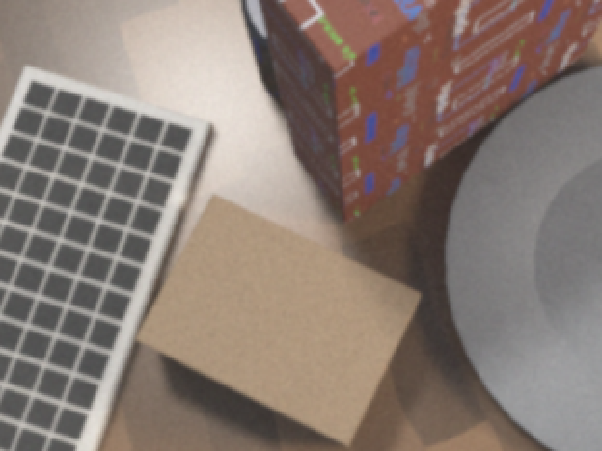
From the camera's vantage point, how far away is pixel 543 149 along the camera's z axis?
0.672 metres

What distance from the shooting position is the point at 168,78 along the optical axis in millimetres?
708

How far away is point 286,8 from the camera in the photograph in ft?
1.347

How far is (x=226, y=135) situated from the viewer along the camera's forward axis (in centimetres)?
69.7

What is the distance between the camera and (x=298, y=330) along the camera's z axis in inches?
23.58

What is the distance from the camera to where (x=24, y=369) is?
656 mm

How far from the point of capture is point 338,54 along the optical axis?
40.5 cm

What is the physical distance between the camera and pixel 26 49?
0.718 metres

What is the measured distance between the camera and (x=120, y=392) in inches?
26.23
